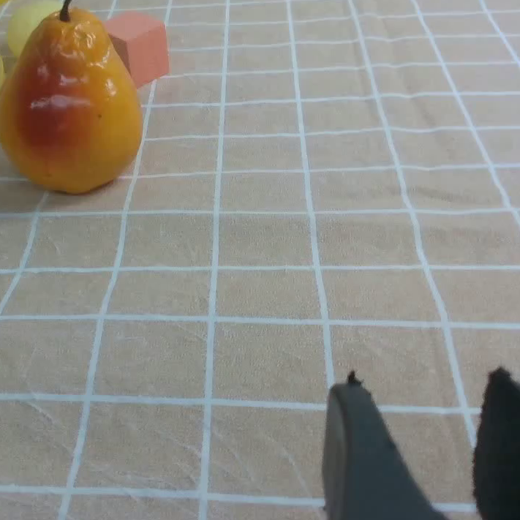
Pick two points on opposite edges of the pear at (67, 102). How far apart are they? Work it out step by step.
Actual size ≈ 7.8 cm
Endpoints: (17, 59), (133, 159)
Size in pixels = √((133 - 17)² + (159 - 59)²) = 153 px
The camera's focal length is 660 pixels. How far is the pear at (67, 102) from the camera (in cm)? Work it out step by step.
Depth = focal length × actual size / size in pixels = 660 × 7.8 / 153 = 33.6 cm
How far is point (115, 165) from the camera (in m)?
0.358
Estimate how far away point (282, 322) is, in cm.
28.5
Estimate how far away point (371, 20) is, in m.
0.502
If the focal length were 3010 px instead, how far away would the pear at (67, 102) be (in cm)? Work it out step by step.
Depth = focal length × actual size / size in pixels = 3010 × 7.8 / 153 = 153.5 cm
